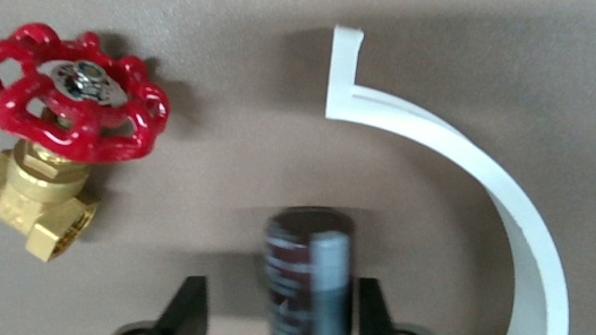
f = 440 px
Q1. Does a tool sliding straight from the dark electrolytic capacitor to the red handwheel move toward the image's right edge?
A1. No.

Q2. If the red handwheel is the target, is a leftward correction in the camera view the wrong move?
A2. No.

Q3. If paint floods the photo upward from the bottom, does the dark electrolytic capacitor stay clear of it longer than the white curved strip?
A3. No.

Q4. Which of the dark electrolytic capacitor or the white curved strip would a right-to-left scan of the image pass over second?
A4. The dark electrolytic capacitor.

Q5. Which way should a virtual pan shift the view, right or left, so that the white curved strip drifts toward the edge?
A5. Left.

